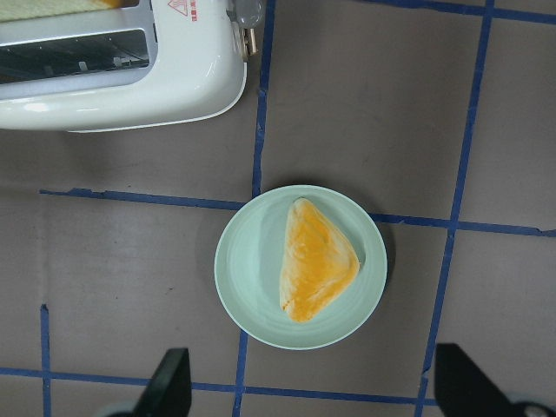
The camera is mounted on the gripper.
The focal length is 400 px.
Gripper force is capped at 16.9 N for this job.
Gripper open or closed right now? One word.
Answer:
Open
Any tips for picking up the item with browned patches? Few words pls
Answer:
Grip gently, avoid squashing it
Who is nearer to the camera, pixel (290, 56) or pixel (405, 362)? Tell me briefly.
Answer:
Pixel (290, 56) is closer to the camera.
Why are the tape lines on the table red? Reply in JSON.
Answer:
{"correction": "the tape lines are blue, not red"}
If you measured straight from pixel (307, 27) to the pale green plate at (251, 295) with a ruler, what would you get in cm? Tell me briefly.
Answer:
Best guess: 31.5 cm.
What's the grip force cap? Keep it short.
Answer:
16.9 N
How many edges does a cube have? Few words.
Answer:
12 edges
